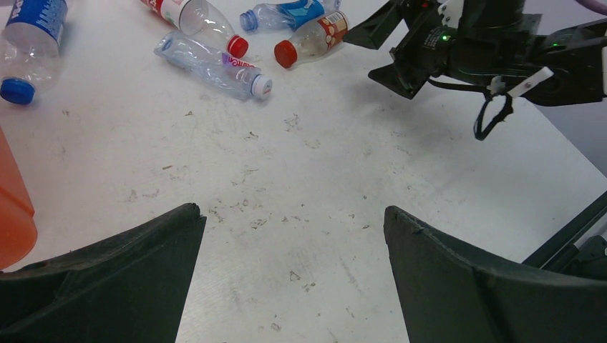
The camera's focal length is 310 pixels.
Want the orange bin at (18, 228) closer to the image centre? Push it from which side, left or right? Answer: left
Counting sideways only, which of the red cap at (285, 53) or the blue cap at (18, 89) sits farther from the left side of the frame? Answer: the red cap
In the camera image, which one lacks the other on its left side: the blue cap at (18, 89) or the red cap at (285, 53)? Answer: the blue cap
